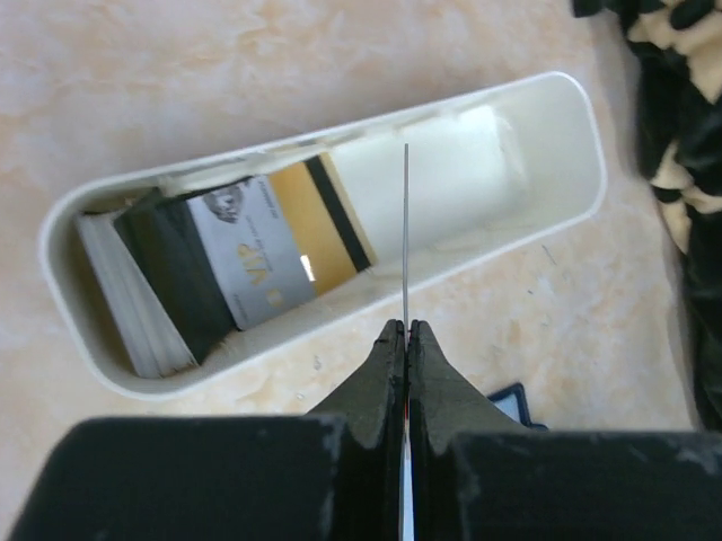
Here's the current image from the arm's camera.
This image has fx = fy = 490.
Operator: Work out how far the white tray at (589, 125) is from the camera's viewpoint. (in mm) Digits only.
Robot: 327
Operator: Pick the farther one: point (107, 168) or point (592, 287).
Robot: point (592, 287)
Operator: How far away does point (170, 342) sit from the point where this was shot in mm? Digits only.
Robot: 252
Operator: Between point (121, 111) and the white tray at (589, 125), how far is it in mm? Digits only.
Robot: 300
Operator: Point (592, 287) from point (513, 390), distance in mm? Digits only.
Robot: 129
